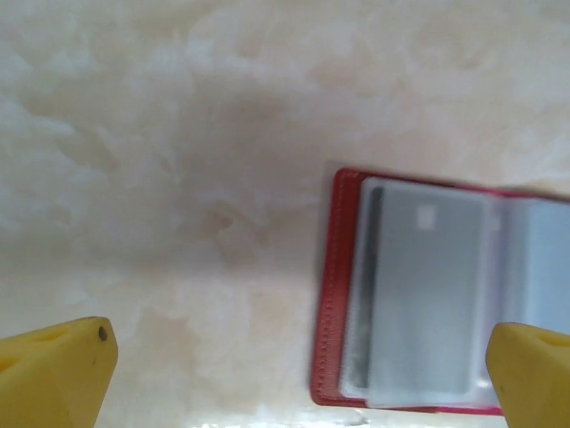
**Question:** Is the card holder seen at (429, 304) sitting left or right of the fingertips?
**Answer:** Right

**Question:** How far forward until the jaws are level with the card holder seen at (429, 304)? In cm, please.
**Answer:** Roughly 6.6 cm

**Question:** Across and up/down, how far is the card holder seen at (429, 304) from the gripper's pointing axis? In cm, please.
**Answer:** Right by 5.9 cm, down by 4.6 cm

